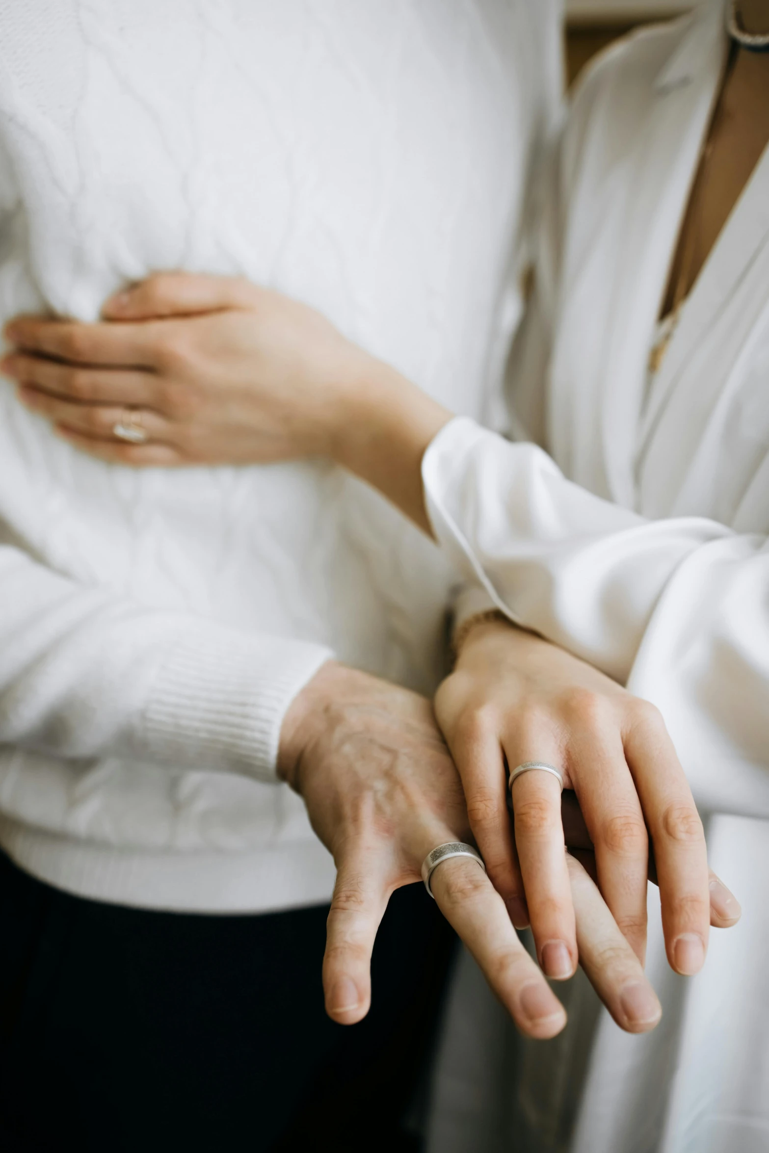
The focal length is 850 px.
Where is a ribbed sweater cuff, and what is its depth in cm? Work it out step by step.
Position in the image: (225, 701)
Edge pixels: (144, 749), (322, 646)
Span in pixels = √((322 − 144)² + (749 − 646)²) = 206 px
Actual span ≈ 6.5 cm
Distance from the camera = focal length × actual span ÷ span in pixels = 850 × 6.5 ÷ 206 = 26.8 cm
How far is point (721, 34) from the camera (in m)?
0.33
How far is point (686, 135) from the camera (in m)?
0.33
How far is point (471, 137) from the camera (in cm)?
33.3
